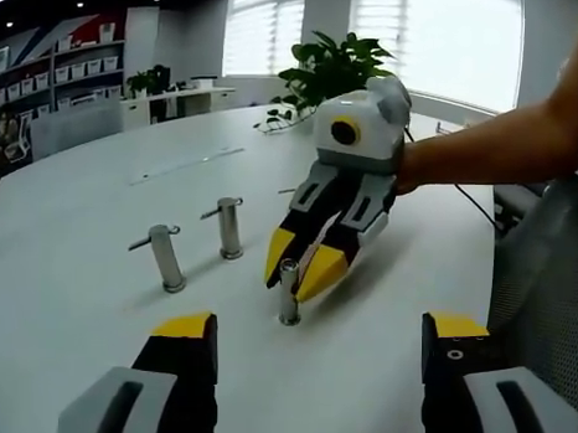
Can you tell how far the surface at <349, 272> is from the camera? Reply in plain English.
266 millimetres.
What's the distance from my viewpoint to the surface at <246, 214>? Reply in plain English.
It's 365 millimetres away.
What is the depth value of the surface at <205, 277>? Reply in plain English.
Its depth is about 254 millimetres.
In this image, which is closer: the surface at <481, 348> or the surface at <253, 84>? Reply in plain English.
the surface at <481, 348>
